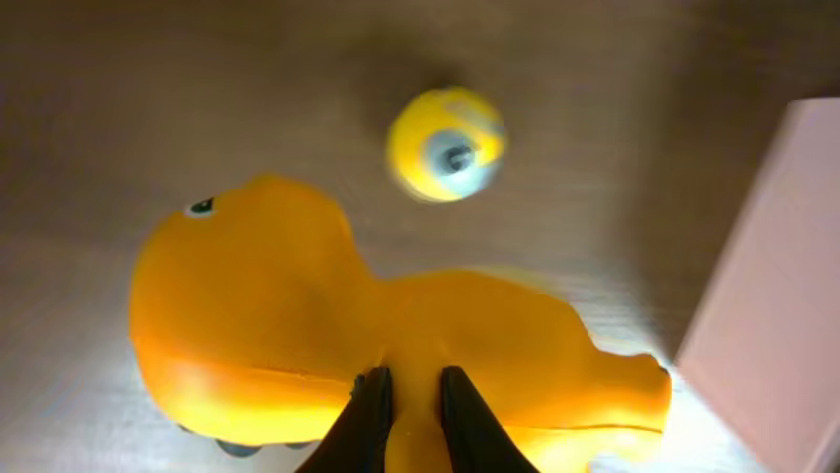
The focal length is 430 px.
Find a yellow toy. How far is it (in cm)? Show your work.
Pixel: (448, 130)
Opposite edges: (405, 187), (489, 104)
Size in pixels = sqrt((489 - 405)^2 + (187 - 104)^2) = 118 px
True size: about 5.9 cm
Depth = focal length * true size / size in pixels = 430 * 5.9 / 118 = 21.5 cm
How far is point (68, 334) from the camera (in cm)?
30.1
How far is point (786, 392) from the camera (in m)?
0.212
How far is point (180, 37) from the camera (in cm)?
24.5
